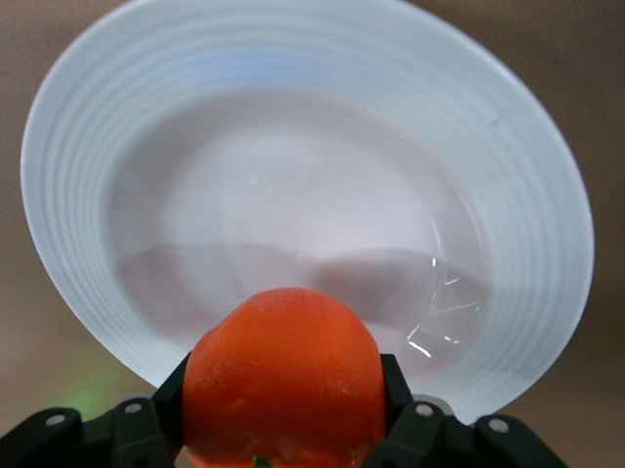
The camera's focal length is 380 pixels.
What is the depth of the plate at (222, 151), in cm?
12.8
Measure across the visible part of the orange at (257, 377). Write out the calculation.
Actual span ≈ 6.4 cm
Edges: (185, 377), (382, 377)
Apparent span = 382 − 185 = 197 px
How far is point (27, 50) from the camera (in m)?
0.150
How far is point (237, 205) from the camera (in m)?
0.157
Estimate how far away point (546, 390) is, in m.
0.200
